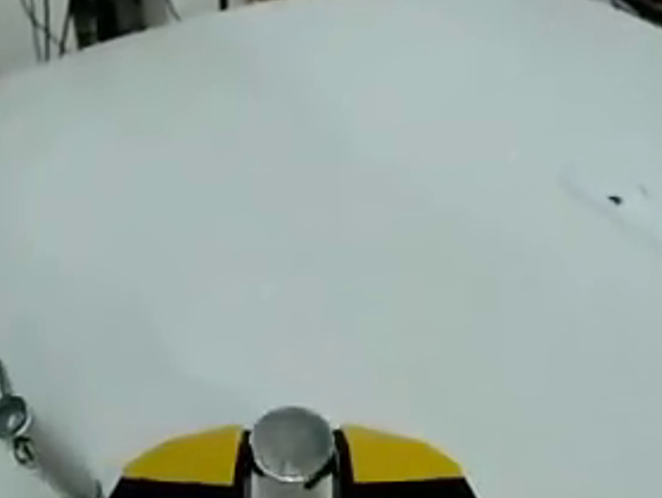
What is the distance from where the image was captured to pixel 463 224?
0.27 metres

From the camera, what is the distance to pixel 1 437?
105mm

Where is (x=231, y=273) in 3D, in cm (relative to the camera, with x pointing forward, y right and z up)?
(23.6, -4.7, -1.2)

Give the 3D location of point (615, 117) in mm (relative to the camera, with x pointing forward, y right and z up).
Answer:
(382, 254, 108)

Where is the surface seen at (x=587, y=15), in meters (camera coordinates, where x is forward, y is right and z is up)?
(0.648, 0.409, 0.346)

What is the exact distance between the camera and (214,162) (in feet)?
1.00

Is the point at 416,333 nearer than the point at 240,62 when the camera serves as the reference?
Yes

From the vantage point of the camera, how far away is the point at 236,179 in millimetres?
293

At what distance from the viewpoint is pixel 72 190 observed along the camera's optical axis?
0.918 feet

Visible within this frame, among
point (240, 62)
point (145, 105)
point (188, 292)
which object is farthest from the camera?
point (240, 62)

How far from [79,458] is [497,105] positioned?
372mm

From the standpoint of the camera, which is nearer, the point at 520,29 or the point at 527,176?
the point at 527,176

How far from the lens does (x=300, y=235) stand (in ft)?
0.85

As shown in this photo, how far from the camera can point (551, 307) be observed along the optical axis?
0.742 ft

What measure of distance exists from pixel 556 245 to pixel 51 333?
259 millimetres

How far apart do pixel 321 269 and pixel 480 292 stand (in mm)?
77

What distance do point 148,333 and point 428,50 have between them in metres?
0.39

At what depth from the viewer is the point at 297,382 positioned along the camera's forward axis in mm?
194

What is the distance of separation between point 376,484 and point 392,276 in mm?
159

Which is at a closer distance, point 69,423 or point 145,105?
point 69,423

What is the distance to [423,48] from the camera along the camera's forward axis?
1.532ft

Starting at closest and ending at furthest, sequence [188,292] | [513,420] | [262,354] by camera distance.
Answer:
[513,420]
[262,354]
[188,292]

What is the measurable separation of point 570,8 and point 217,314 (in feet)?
2.43
